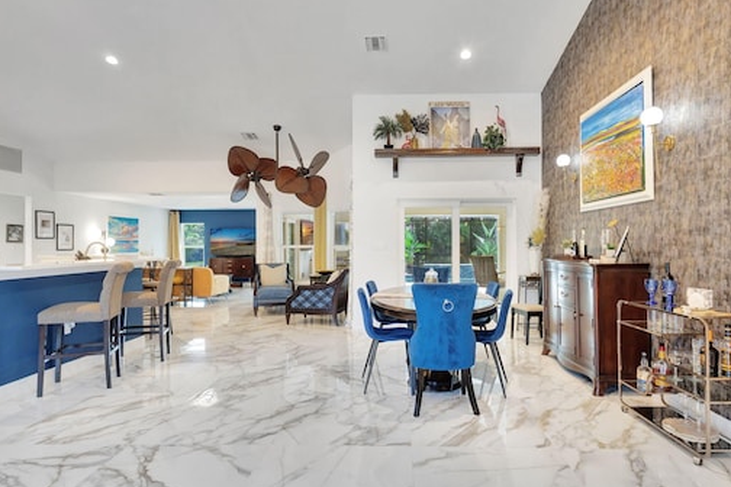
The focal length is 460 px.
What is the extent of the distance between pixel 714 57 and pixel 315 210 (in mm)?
7589

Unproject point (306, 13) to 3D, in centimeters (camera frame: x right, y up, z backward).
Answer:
(-57, 227, -462)

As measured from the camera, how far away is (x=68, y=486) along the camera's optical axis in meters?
2.28

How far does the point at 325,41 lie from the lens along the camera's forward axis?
5.01 m

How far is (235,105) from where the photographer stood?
21.2 ft

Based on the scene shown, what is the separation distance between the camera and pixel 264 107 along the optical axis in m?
6.53

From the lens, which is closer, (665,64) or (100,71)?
(665,64)

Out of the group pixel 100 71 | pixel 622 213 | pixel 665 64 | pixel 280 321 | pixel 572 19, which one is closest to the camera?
pixel 665 64

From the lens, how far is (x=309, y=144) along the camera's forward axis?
7.77 m

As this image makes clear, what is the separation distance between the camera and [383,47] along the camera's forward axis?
5.05 m

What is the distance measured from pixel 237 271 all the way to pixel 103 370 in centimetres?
933

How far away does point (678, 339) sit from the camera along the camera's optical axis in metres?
3.19

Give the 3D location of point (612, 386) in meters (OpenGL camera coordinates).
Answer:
(1.98, -1.14, -3.60)

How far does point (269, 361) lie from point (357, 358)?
88 cm

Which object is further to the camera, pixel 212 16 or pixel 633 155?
pixel 212 16

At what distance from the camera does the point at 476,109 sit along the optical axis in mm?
5915

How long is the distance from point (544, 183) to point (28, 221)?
864cm

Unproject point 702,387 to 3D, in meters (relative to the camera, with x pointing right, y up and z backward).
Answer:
(2.12, -0.91, -2.80)

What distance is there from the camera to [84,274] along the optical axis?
456 cm

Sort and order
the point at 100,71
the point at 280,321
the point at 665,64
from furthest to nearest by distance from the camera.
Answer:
1. the point at 280,321
2. the point at 100,71
3. the point at 665,64

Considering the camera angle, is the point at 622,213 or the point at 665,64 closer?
the point at 665,64

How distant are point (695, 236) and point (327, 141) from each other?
18.8ft

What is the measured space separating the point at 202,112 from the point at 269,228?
3714mm
